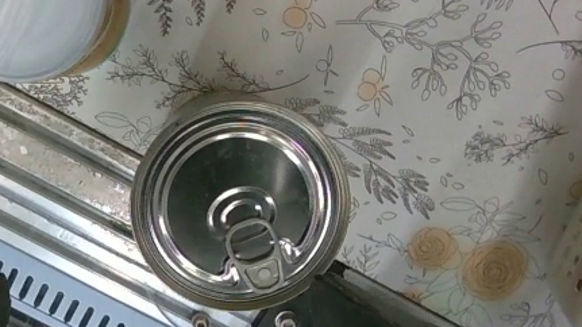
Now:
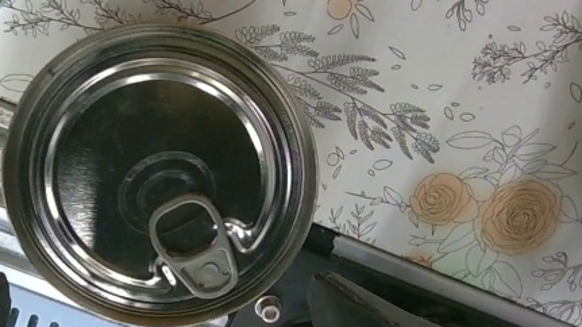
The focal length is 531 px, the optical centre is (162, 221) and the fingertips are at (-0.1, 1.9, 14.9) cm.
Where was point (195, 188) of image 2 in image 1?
[262, 214]
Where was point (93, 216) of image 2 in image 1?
[187, 224]
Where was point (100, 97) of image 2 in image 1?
[207, 144]
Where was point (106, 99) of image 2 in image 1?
[210, 146]
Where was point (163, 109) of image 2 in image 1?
[249, 157]
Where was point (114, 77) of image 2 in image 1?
[219, 132]
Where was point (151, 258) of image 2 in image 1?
[224, 260]
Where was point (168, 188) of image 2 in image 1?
[243, 212]
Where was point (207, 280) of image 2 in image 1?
[261, 280]
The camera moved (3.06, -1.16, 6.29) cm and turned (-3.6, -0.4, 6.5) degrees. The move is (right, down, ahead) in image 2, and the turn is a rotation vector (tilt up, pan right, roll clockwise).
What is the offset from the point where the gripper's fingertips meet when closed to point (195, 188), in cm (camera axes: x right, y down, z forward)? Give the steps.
Same point in image 1: (262, 214)
Lens distortion: small
Without the rotation = (262, 214) rotated by (3.6, 0.4, -6.5) degrees = (263, 169)
Parallax in x = 263 - 195 = 68 px
Pixels from centre = 263 - 162 = 101 px
Depth = (focal length * move right - pixels from centre * move ahead) / parallax = (531 * 3.06 - 101 * 6.29) / 68 = (1624.86 - 635.29) / 68 = 989.57 / 68 = 14.6 cm
Right of the camera = (x - centre x) * depth / focal length = (195 - 162) * 14.6 / 531 = 0.9 cm
Down from the camera = (y - centre y) * depth / focal length = (188 - 221) * 14.6 / 531 = -0.9 cm
Offset = (right, down, depth) - fingertips = (0.9, -0.9, 14.6) - (-0.1, 1.9, 14.9) = (1.0, -2.8, -0.3) cm
Would closing now pinch that exact spot? no
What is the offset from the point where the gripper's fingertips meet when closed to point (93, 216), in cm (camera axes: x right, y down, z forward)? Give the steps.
Same point in image 1: (187, 224)
Lens distortion: small
Without the rotation = (187, 224) rotated by (3.6, 0.4, -6.5) degrees = (189, 188)
Parallax in x = 189 - 93 = 96 px
Pixels from centre = 189 - 162 = 27 px
Depth = (focal length * move right - pixels from centre * move ahead) / parallax = (531 * 3.06 - 27 * 6.29) / 96 = (1624.86 - 169.83) / 96 = 1455.03 / 96 = 15.2 cm
Right of the camera = (x - centre x) * depth / focal length = (93 - 162) * 15.2 / 531 = -2.0 cm
Down from the camera = (y - centre y) * depth / focal length = (216 - 221) * 15.2 / 531 = -0.1 cm
Offset = (right, down, depth) - fingertips = (-2.0, -0.1, 15.2) - (-0.1, 1.9, 14.9) = (-1.9, -2.0, 0.3) cm
Would closing now pinch that exact spot? no
